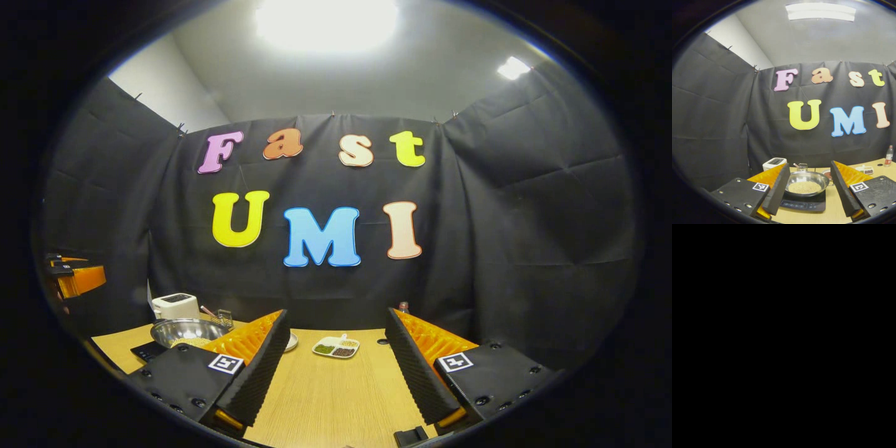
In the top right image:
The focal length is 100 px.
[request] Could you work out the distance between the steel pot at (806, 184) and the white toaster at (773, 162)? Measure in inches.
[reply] 12.8
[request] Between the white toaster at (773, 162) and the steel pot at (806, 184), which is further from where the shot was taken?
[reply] white toaster
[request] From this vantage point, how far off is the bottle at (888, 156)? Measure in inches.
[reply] 15.4
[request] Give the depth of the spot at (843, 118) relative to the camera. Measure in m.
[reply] 0.855
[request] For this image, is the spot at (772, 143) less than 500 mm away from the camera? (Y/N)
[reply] N
